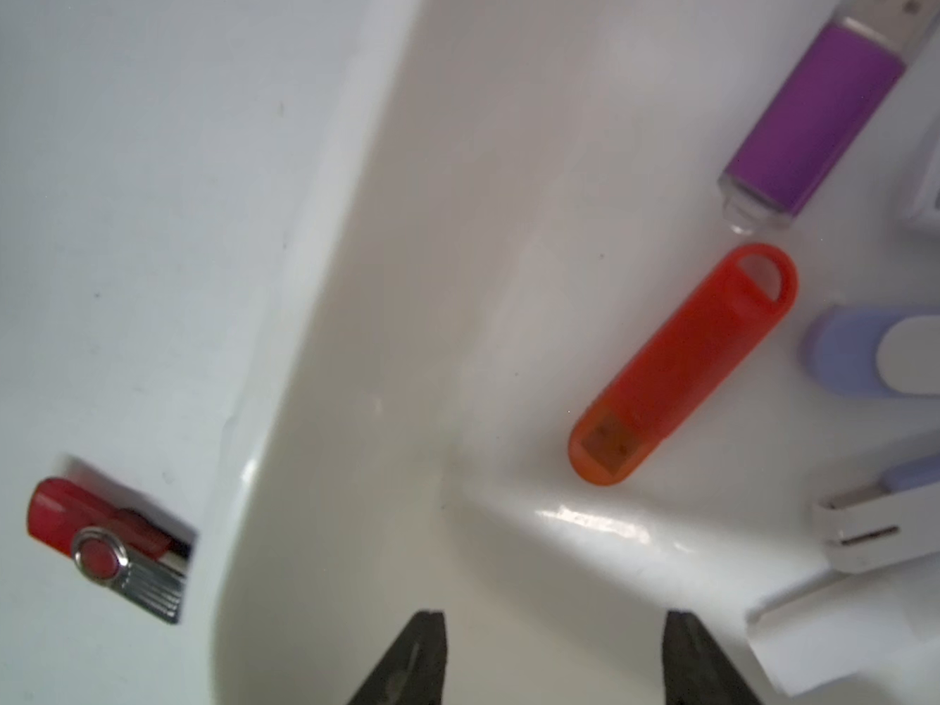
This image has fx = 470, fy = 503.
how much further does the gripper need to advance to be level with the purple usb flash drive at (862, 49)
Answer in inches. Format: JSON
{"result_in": 1.8}
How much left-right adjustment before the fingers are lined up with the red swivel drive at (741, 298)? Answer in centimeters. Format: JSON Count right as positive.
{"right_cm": 4.3}
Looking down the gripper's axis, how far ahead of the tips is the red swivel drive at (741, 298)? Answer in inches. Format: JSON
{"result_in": 1.5}
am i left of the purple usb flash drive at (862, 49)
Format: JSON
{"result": true}
